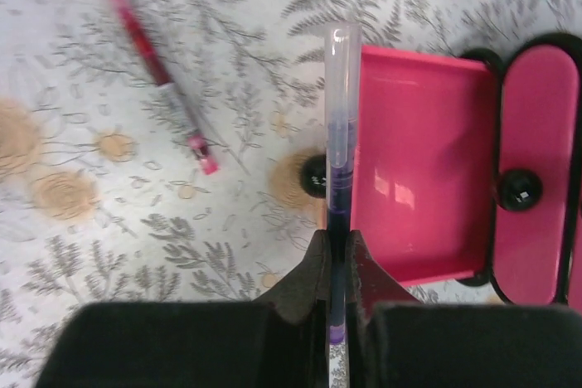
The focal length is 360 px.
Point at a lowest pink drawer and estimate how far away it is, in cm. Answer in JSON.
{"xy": [417, 164], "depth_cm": 29.8}
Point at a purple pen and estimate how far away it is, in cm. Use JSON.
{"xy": [341, 114], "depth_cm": 11.5}
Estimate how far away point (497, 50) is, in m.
0.331
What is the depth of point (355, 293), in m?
0.081
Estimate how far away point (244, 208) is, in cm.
25.1
